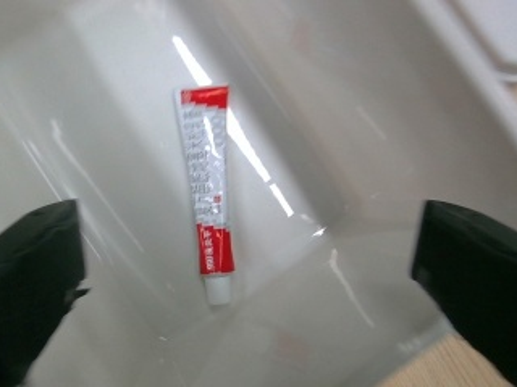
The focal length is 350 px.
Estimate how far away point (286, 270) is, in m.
0.216
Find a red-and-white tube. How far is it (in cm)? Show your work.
Location: (201, 102)
Edges: (201, 90), (207, 297)
Size in pixels = sqrt((207 - 201)^2 + (297 - 90)^2) = 207 px
Actual size: about 12.9 cm
Depth = focal length * actual size / size in pixels = 350 * 12.9 / 207 = 21.8 cm
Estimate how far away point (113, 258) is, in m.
0.217
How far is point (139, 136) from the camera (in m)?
0.222
